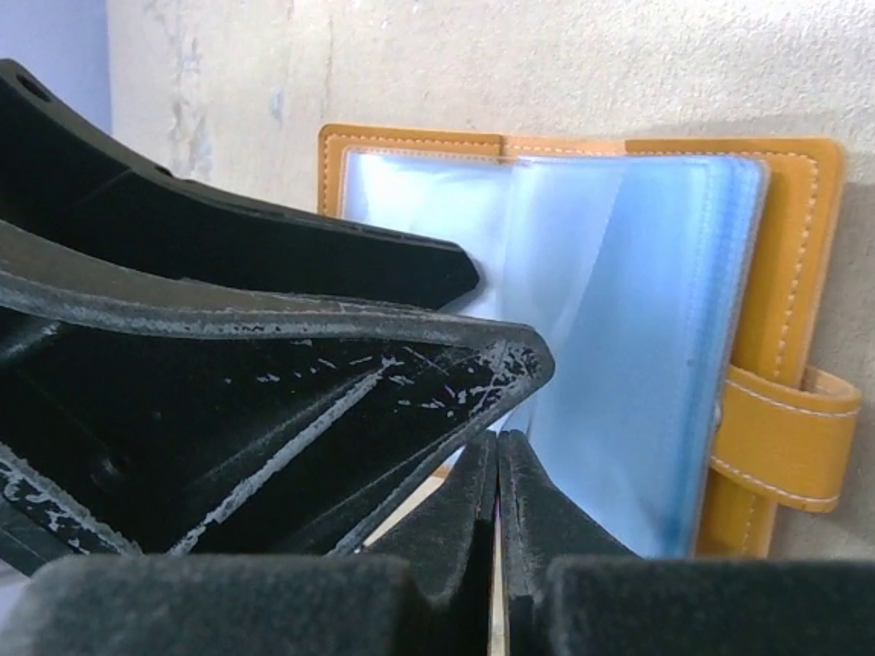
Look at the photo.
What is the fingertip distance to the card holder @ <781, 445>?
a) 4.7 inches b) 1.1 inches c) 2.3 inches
c
